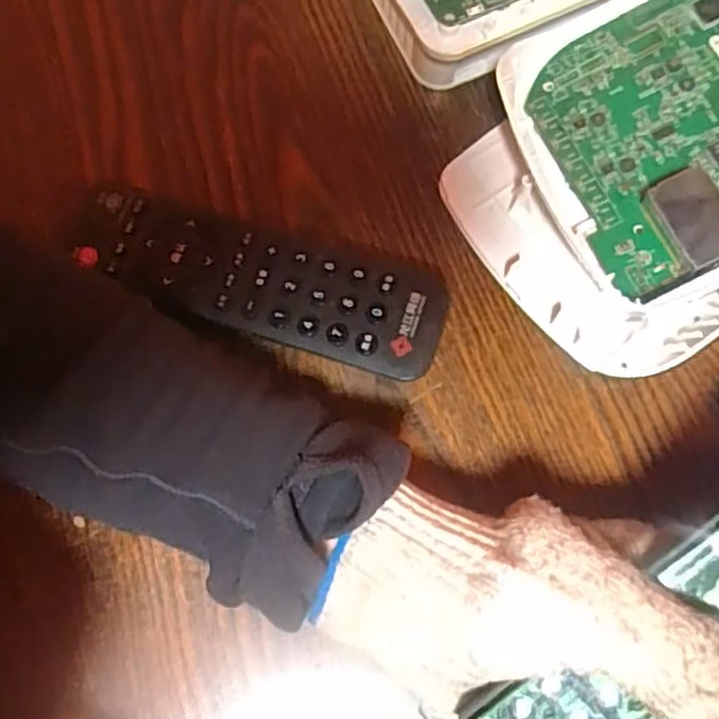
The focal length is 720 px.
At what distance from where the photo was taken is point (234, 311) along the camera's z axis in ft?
0.94

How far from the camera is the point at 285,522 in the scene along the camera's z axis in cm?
23.2

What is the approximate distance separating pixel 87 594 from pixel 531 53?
0.934 feet

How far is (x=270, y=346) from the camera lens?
0.29 metres

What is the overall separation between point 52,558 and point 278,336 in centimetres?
12.4

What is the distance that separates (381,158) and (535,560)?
18.8 cm

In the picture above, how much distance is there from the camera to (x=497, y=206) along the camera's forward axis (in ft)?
1.01

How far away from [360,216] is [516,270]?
0.07 metres

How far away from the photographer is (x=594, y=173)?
0.29 m

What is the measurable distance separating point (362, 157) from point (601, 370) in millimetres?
141

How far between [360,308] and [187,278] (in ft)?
0.23

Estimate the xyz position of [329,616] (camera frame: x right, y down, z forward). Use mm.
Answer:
(-10, 84, 241)

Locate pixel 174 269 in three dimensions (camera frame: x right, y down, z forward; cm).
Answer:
(-7.5, -3.7, 29.2)

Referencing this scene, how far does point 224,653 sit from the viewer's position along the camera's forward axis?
280mm

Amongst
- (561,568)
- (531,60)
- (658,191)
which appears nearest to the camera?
(561,568)

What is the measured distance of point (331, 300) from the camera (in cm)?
28.2

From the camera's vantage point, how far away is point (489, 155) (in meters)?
0.31

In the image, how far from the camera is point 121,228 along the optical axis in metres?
0.29

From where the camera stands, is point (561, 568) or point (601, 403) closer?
point (561, 568)

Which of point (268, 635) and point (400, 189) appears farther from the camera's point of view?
point (400, 189)

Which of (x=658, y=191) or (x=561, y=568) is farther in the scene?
(x=658, y=191)

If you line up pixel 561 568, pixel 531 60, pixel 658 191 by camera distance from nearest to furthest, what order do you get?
pixel 561 568 → pixel 658 191 → pixel 531 60

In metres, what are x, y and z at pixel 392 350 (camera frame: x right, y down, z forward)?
(0.013, -0.003, 0.277)
